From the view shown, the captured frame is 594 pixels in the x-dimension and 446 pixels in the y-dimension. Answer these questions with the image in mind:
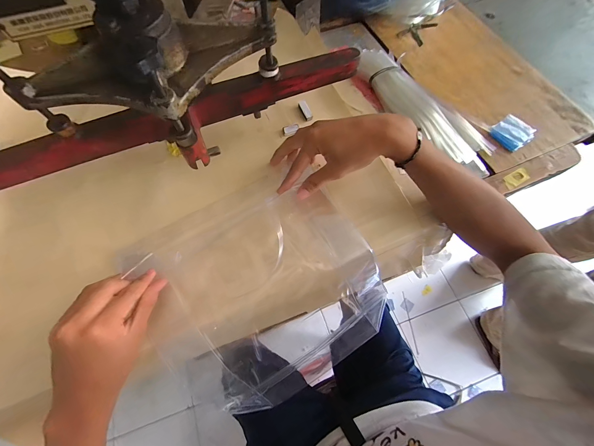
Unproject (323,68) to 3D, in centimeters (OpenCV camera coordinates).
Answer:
(3.6, -20.4, 34.2)

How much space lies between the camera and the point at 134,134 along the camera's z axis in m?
0.32

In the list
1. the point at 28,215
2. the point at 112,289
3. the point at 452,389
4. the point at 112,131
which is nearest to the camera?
the point at 112,289

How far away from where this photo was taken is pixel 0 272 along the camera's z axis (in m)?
0.31

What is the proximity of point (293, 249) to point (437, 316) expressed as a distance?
113.6 cm

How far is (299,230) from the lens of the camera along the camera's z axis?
1.114ft

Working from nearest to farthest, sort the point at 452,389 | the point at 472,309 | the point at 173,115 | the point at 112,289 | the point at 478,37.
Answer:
1. the point at 173,115
2. the point at 112,289
3. the point at 478,37
4. the point at 452,389
5. the point at 472,309

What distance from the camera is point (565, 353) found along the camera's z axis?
0.24m

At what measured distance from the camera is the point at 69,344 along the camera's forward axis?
222 mm

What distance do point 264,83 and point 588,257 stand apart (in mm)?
1259

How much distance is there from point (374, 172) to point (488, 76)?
0.30 meters

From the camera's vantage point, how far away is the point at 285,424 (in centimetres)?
46.8

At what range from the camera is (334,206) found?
355 millimetres

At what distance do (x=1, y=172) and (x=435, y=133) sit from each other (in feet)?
1.82

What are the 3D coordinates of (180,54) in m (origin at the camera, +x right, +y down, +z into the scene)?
(-0.112, -0.163, 0.250)

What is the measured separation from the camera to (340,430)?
0.42 metres

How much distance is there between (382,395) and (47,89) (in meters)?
0.67

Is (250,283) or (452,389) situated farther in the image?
(452,389)

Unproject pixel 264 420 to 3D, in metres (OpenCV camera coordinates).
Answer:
(-0.061, 0.376, 0.492)

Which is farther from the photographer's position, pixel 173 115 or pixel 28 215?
pixel 28 215

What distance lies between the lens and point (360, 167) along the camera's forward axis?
0.30m

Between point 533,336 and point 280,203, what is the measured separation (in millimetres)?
315

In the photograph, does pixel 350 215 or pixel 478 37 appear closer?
pixel 350 215
